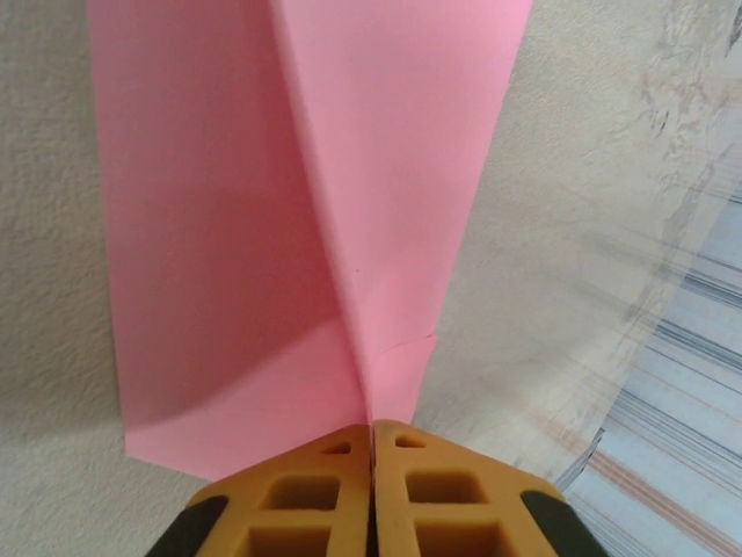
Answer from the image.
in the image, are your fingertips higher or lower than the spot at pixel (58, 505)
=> higher
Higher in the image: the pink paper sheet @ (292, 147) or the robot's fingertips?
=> the pink paper sheet @ (292, 147)
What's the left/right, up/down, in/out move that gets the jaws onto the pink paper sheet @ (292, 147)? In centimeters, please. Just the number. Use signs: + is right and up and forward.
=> [-1.5, +5.6, +1.7]
